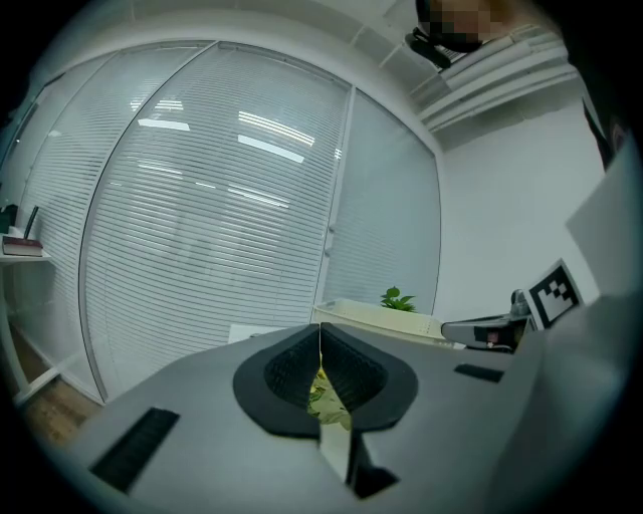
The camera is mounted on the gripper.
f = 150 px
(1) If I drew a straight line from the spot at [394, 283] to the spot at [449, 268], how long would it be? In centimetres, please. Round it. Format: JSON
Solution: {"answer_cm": 81}
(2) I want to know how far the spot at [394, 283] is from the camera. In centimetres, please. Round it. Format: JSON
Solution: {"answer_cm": 85}
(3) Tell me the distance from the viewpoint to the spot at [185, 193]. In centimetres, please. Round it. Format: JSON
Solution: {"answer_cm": 42}
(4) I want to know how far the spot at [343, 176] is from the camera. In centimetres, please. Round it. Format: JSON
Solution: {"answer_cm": 70}
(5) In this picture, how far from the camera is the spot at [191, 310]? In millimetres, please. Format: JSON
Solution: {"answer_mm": 425}
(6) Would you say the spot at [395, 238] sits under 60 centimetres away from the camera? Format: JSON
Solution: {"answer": false}
